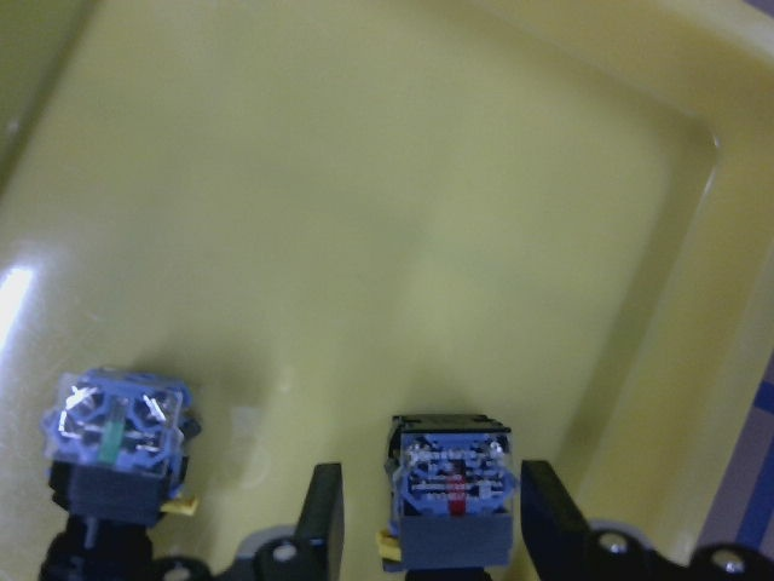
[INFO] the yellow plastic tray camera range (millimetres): 194
